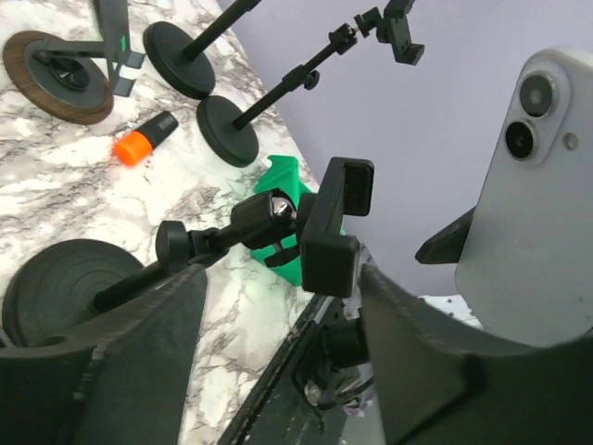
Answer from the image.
the spot at pixel <126, 261> depth from viewpoint (centimetres): 31.4
farther one between the spot at pixel <574, 177> and the spot at pixel <457, 196>: spot at pixel <457, 196>
how much farther the spot at pixel <364, 357> is than the spot at pixel <30, 185> (centimetres): 19.8
distance camera to the spot at pixel <452, 59> (centimetres): 61.4
the spot at pixel <535, 415> camera range (centimetres): 4.5
point-to-point distance the spot at pixel <535, 415>–the spot at pixel <364, 357> (centimetres): 46.3
